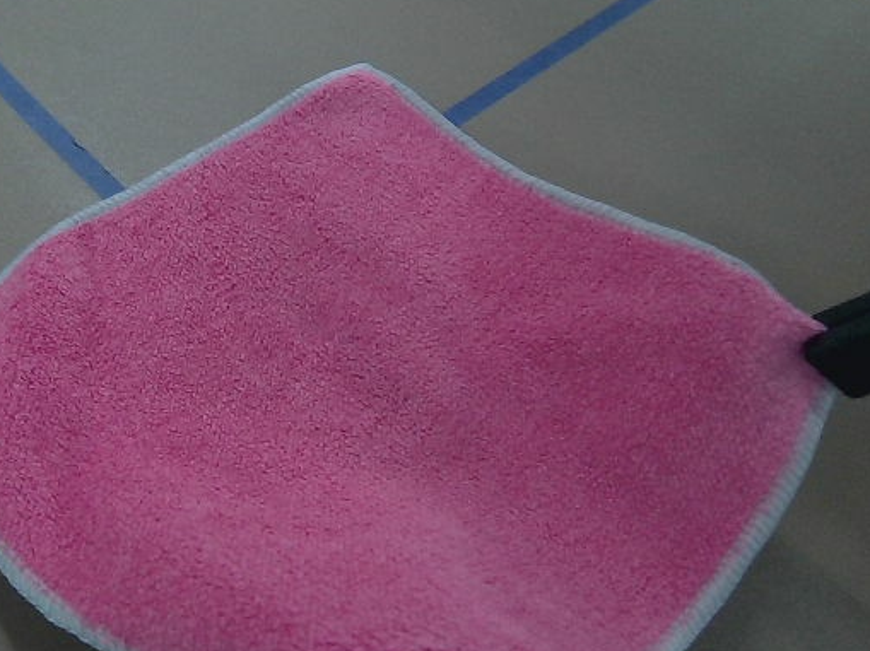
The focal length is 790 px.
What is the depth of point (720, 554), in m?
0.216
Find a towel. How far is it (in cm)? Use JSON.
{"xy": [356, 424], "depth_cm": 25.2}
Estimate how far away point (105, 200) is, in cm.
30.4
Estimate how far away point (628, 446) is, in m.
0.235
